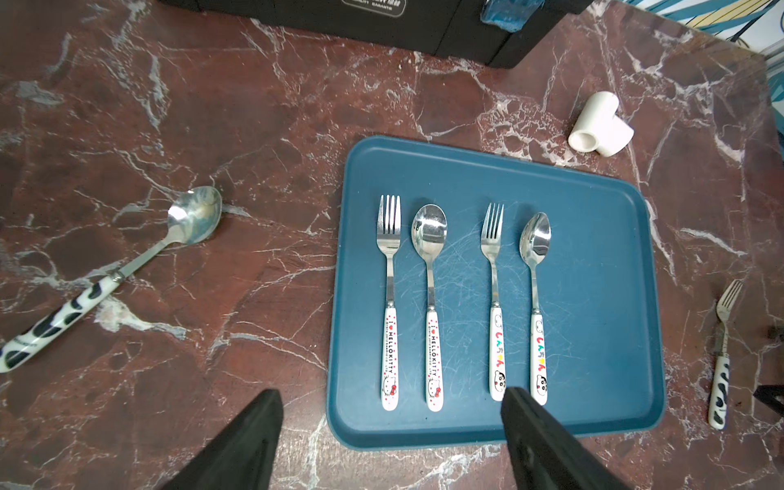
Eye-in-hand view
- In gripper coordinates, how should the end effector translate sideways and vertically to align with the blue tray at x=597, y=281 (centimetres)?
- 24.2 centimetres right, 9.4 centimetres down
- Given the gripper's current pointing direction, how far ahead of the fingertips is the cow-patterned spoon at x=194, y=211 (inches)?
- 5.5 inches
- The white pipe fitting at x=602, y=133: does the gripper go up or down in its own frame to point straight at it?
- Up
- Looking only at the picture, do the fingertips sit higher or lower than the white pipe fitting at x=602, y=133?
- Lower
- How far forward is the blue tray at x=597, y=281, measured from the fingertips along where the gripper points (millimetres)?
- 206 millimetres
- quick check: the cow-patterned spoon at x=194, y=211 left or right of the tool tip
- Left
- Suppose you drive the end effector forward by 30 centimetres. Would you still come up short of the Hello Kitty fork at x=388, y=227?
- No
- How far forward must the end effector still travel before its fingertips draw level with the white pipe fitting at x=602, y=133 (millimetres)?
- 279 millimetres
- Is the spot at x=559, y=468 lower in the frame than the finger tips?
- Yes
